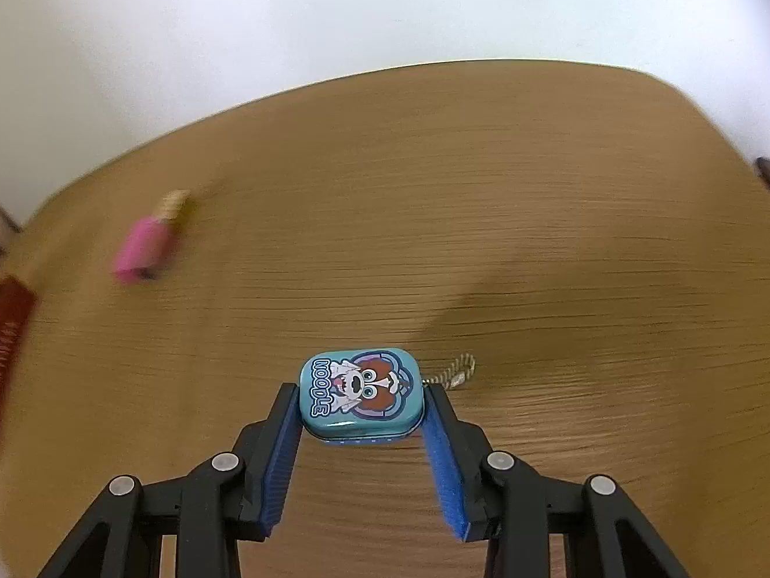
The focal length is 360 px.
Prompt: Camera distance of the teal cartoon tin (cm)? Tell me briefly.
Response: 10.6 cm.

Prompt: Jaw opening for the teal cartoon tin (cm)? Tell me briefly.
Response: About 3.9 cm, judging by the image.

